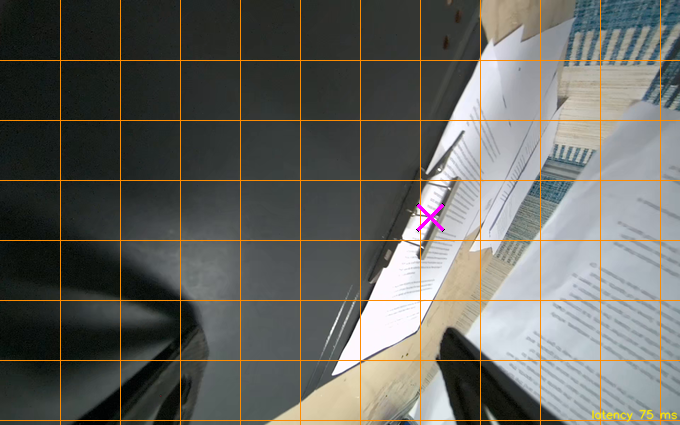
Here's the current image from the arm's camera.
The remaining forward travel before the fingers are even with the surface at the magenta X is 11.0 centimeters.
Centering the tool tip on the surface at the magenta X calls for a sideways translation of 8.6 centimeters right.
